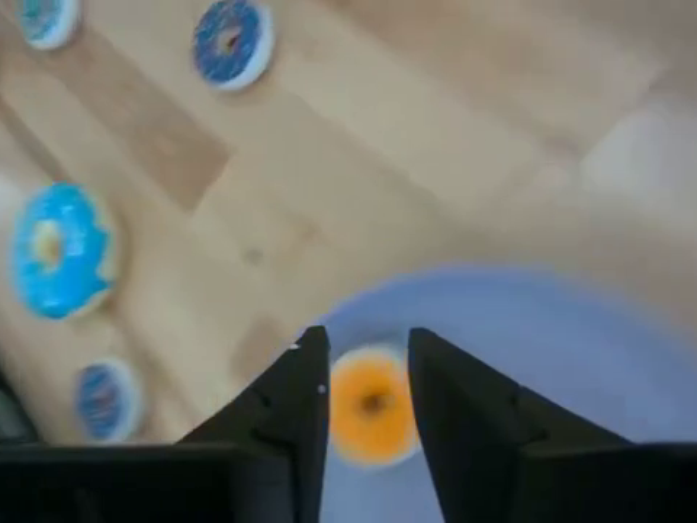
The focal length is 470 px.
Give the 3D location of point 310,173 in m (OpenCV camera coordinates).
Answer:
(-0.020, -0.044, 0.237)

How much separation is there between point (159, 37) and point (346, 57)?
5.27 inches

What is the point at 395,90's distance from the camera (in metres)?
0.22

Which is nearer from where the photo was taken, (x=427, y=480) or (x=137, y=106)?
(x=427, y=480)

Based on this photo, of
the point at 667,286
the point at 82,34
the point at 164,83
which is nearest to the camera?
the point at 667,286

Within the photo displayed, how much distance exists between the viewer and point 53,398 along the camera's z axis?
30.5 centimetres

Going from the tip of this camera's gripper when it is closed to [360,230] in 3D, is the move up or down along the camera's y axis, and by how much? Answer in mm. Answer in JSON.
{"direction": "up", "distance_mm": 34}

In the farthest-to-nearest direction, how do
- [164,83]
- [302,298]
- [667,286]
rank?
[164,83], [302,298], [667,286]

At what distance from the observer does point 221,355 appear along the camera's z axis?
25.2 cm

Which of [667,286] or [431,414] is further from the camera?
[667,286]

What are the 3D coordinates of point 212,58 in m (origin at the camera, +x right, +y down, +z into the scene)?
(-0.072, -0.108, 0.247)

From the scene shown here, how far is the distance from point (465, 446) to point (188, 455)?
0.172 feet

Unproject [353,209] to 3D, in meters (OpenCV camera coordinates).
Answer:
(0.002, -0.025, 0.226)

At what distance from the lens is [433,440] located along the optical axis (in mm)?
89

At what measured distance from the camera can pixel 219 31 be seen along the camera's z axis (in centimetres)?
24.7

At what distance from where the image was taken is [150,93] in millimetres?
287

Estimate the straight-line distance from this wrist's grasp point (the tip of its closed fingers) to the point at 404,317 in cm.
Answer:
9.4

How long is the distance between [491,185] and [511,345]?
0.217 ft

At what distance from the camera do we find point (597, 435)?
62 millimetres

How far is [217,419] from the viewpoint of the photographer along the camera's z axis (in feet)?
0.21

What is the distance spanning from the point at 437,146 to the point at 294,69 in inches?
3.54

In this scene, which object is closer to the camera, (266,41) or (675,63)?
(675,63)

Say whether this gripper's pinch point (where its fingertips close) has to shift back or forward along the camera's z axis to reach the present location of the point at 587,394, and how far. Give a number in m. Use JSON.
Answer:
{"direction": "forward", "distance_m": 0.068}

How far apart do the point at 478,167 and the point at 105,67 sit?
256mm

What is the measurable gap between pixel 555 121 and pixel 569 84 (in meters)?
0.01

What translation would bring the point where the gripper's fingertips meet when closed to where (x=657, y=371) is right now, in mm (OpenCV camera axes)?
(98, 17, 52)

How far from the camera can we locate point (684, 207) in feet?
0.57
